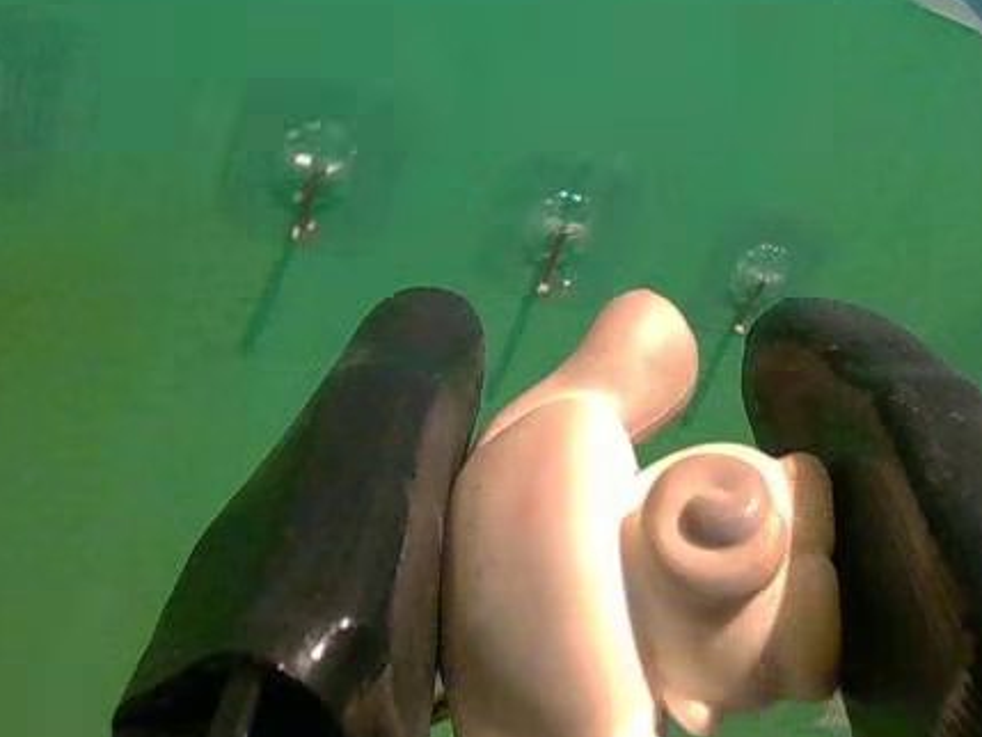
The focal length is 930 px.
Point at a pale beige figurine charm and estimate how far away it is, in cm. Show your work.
Location: (619, 582)
Endpoints: (449, 550), (829, 550)
Apparent size = 829 - 449 = 380 px
Physical size ≈ 3.0 cm
Depth = focal length × physical size / apparent size = 930 × 3.0 / 380 = 7.3 cm
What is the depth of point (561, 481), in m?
0.073
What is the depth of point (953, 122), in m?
0.369
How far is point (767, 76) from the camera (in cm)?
33.4
